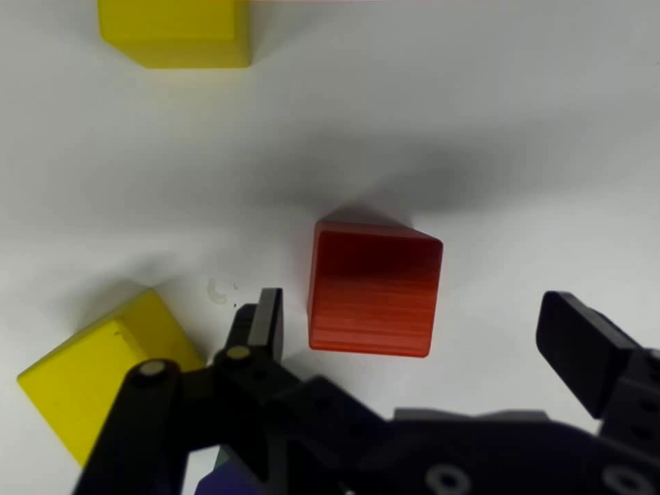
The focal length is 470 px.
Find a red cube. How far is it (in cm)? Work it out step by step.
Location: (375, 296)
Endpoints: (310, 284), (437, 293)
Span in pixels = √((437 − 310)² + (293 − 284)²) = 127 px
Actual span ≈ 5.1 cm
Depth = focal length × actual span / span in pixels = 470 × 5.1 / 127 = 18.9 cm
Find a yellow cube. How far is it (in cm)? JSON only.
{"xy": [79, 377], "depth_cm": 18.8}
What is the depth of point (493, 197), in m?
0.233
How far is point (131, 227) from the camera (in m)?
0.230
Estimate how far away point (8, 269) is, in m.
0.231
